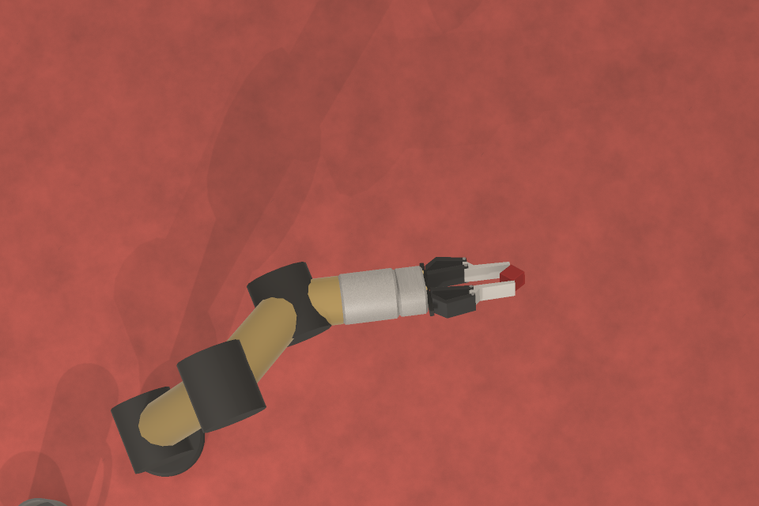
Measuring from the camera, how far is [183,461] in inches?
107.98

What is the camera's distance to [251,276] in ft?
9.253

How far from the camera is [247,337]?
8.043ft

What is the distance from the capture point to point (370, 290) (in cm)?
253.7

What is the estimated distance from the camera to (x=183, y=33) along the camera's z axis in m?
2.877

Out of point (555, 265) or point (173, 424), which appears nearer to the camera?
point (173, 424)

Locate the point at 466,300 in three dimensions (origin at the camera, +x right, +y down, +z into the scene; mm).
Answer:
(116, 64, 2538)

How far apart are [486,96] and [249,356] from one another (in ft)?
2.160

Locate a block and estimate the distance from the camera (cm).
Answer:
(513, 276), 256.7 cm

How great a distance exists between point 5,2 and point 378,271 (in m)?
0.767

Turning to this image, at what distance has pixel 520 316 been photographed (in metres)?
2.814

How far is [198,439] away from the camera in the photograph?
9.015ft

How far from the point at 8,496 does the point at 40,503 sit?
52 millimetres

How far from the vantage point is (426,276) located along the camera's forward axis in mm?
2589

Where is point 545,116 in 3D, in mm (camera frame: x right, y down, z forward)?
(249, -205, 2861)

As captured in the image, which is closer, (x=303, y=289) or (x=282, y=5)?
(x=303, y=289)

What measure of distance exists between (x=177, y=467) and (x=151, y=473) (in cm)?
3.9
